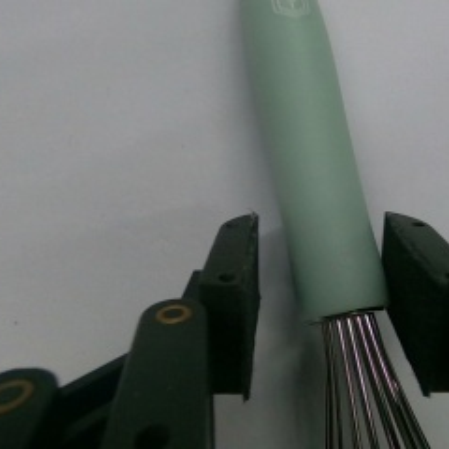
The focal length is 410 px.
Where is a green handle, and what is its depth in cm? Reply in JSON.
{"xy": [335, 257], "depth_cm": 8.5}
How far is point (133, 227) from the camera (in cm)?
11.4
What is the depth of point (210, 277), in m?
0.072
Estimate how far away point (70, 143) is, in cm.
11.9
